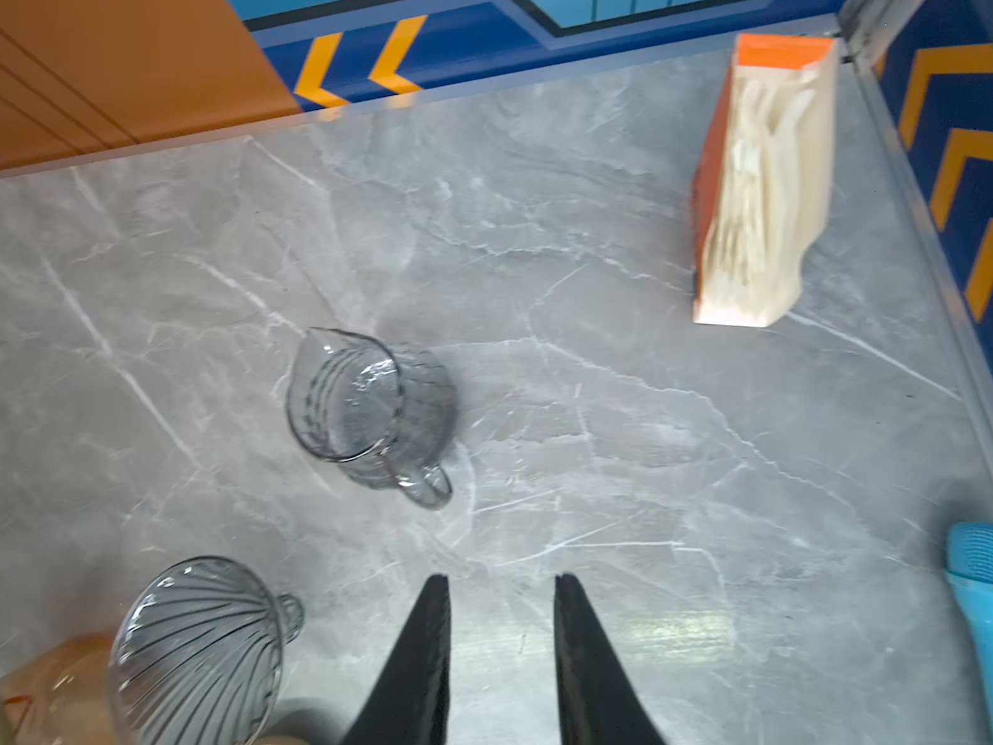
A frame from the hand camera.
<question>Report fingertip-to-coffee filters at 764,183 range.</question>
<answer>Roughly 0.276 m</answer>
